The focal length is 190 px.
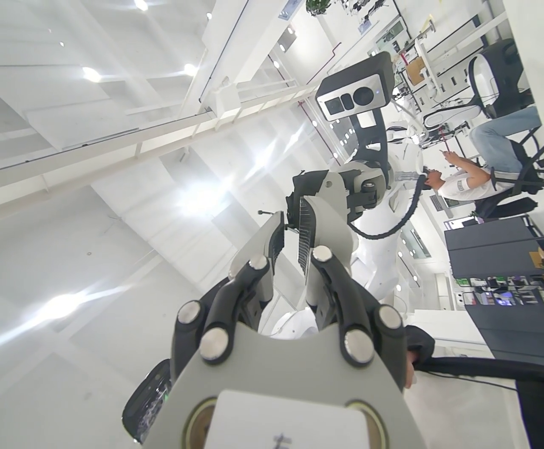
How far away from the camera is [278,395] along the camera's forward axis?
50 mm

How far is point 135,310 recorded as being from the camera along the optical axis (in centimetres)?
422.9

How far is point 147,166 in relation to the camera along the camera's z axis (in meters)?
4.61

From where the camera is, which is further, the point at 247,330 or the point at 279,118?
the point at 279,118

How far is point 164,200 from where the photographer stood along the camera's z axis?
4.74 meters

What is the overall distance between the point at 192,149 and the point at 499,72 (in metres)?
5.94

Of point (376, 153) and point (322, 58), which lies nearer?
point (376, 153)

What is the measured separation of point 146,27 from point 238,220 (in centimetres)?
494.2

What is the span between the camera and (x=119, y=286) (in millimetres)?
4126

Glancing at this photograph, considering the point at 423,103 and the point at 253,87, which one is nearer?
the point at 423,103

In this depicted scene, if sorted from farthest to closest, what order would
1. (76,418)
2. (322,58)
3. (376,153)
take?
(322,58) → (76,418) → (376,153)

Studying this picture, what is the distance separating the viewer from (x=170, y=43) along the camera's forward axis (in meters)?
4.38

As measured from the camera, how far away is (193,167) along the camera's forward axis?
17.913ft

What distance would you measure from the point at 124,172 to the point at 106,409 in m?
4.84

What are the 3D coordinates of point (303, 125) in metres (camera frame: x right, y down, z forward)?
(0.595, -3.323, 7.417)

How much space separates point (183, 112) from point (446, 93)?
217.19 inches

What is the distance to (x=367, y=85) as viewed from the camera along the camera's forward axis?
17.7 cm

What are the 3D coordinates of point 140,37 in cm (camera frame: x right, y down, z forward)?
(-321.0, -375.1, 411.3)

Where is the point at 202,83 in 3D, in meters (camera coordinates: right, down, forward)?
(-2.258, -3.331, 4.989)

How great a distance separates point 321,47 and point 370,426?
773.1cm

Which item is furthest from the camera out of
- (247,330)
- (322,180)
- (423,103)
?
(423,103)

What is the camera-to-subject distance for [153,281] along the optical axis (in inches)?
175.58

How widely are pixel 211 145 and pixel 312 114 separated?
13.634 feet
